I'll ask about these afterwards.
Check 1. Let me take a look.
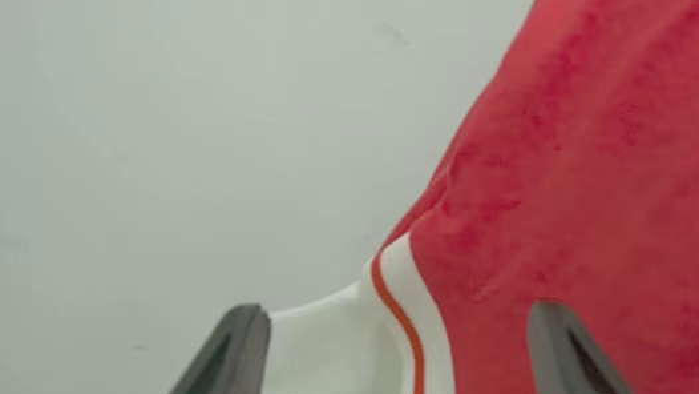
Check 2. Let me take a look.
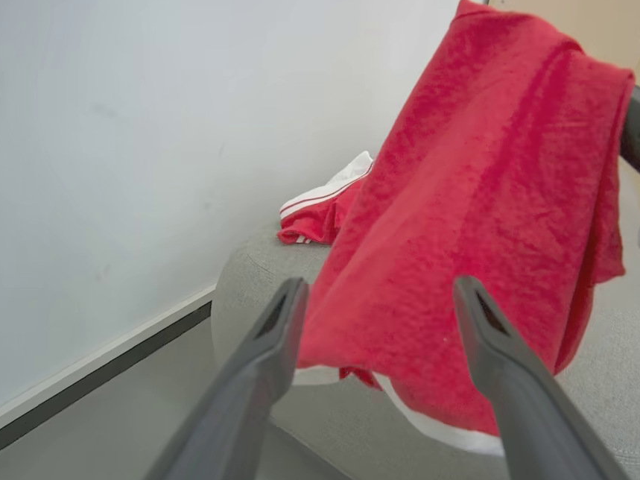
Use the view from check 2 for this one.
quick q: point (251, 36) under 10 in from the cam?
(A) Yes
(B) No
B
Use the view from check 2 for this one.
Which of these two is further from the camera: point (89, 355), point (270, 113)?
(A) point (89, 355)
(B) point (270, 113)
B
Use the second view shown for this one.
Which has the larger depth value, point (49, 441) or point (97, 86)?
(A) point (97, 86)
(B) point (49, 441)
B
